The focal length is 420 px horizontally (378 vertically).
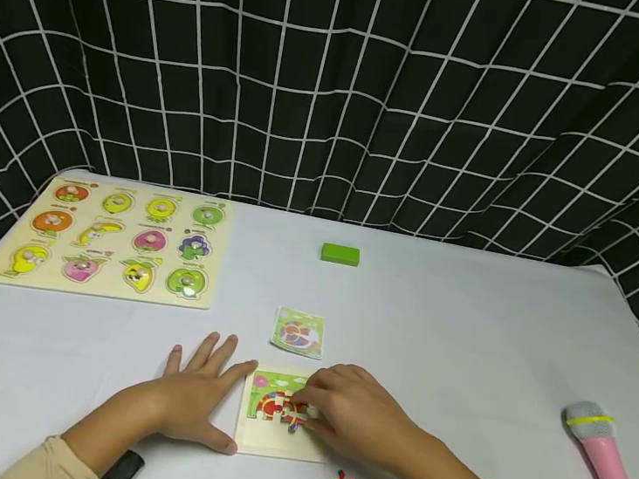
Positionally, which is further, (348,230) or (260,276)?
(348,230)

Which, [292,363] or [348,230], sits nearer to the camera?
[292,363]

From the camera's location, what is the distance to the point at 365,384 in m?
0.451

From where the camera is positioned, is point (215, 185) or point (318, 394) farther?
point (215, 185)

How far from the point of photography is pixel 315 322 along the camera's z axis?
58.5cm

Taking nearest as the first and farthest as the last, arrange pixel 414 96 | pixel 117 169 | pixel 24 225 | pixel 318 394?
pixel 318 394 → pixel 414 96 → pixel 24 225 → pixel 117 169

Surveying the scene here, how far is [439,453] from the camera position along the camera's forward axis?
39.0 centimetres

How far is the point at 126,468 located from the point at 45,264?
314 millimetres

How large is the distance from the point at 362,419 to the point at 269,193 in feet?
1.381

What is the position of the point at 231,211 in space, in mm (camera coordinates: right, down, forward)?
(-148, -53, 693)

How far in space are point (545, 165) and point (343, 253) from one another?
34.0 centimetres

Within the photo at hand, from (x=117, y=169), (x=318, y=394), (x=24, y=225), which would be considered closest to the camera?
(x=318, y=394)

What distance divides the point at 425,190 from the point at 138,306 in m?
0.460

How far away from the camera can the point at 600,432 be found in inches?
20.88

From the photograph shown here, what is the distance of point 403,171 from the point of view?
629 mm

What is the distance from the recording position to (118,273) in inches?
22.23

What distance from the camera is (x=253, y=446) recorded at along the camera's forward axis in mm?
467

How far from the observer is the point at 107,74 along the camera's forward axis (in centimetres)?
53.4

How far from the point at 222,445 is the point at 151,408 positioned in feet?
0.352

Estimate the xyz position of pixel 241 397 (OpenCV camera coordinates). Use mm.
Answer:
(-92, 207, 497)

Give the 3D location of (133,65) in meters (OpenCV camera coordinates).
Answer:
(-0.239, -0.249, 0.518)

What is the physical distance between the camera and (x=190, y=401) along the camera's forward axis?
40.7 cm

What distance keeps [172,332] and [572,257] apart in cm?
75.4
